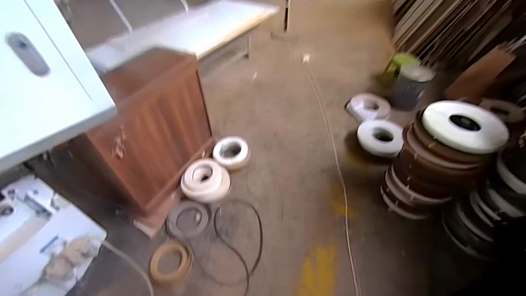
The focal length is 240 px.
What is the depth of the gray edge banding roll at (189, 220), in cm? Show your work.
Edges: (166, 220), (210, 219)
Physical size ≈ 31.4 cm
Apparent size = √((210 - 166)² + (220 - 219)²) = 44 px
Distance = focal length · physical size / apparent size = 240 · 31.4 / 44 = 171.3 cm
